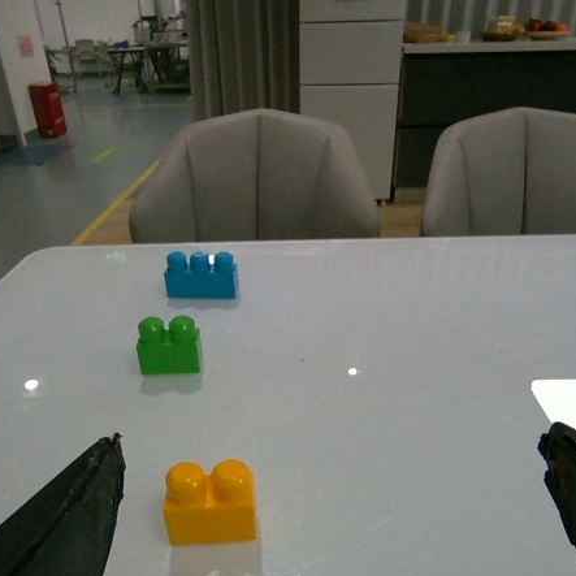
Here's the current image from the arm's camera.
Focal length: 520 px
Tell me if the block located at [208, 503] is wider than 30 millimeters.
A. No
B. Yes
B
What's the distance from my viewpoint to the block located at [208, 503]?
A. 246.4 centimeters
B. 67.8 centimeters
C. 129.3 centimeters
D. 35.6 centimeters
D
